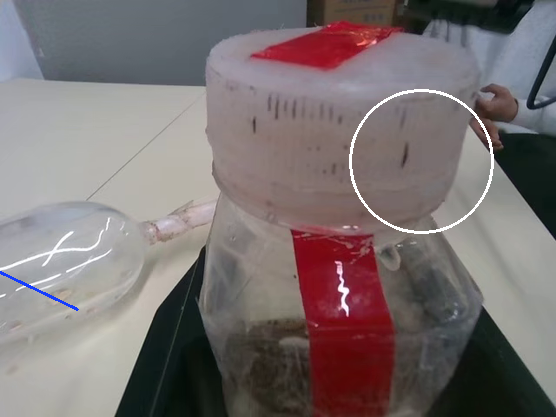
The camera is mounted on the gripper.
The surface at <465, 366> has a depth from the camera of 6 cm.
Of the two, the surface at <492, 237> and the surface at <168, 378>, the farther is the surface at <492, 237>.
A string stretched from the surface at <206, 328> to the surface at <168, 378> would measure 1 cm.
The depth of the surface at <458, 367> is 6 cm.
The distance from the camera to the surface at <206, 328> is 6 cm.
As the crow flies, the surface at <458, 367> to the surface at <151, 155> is 36 cm.
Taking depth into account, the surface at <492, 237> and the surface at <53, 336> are 28 cm apart.
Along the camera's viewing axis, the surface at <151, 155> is 37 cm out.
